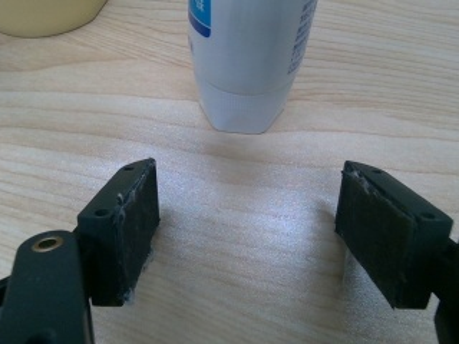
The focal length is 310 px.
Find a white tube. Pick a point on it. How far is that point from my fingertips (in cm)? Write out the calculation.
Where the fingertips would meet: at (247, 190), depth ≈ 11.2 cm
White tube: at (247, 36), depth ≈ 8.3 cm
Ahead = object depth − fingertip depth = 8.3 − 11.2 = -2.9 cm
Right of the fingertips ≈ -0.2 cm
Down from the fingertips ≈ -4.3 cm
Total distance = √(ahead² + right² + down²) = √((-2.9)² + (-0.2)² + (-4.3)²) = 5.2 cm
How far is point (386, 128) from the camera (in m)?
0.128
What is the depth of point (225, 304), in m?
0.096
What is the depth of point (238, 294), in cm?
9.7
